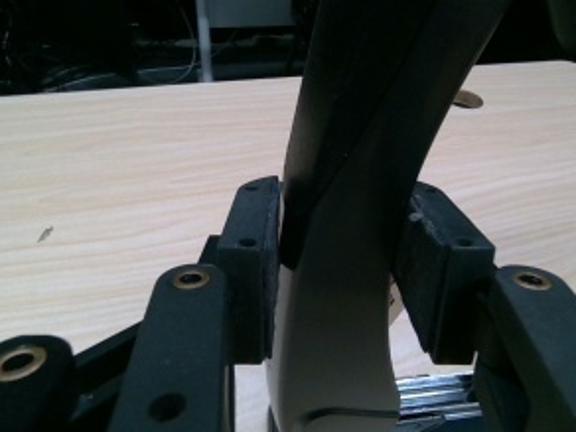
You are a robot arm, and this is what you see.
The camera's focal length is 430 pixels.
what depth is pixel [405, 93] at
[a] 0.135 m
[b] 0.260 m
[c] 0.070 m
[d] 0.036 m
c
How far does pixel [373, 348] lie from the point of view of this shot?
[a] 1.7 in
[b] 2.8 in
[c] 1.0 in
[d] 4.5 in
d
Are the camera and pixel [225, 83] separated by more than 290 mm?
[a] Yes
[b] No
a
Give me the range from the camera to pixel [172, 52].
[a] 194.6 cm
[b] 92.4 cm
a
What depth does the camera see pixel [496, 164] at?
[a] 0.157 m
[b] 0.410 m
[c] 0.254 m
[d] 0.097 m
b
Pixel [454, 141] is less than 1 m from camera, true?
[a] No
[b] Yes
b
